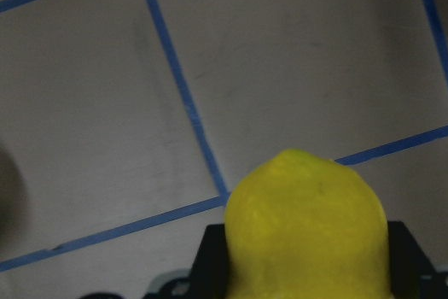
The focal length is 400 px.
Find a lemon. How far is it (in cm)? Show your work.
Position in the image: (308, 235)
Opposite edges: (225, 226), (386, 226)
Apparent span = 386 − 225 = 161 px
Actual span ≈ 5.8 cm
Depth = focal length × actual span ÷ apparent span = 400 × 5.8 ÷ 161 = 14.4 cm
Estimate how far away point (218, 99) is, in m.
0.374
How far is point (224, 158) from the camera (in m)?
0.382
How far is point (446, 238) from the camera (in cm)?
38.8
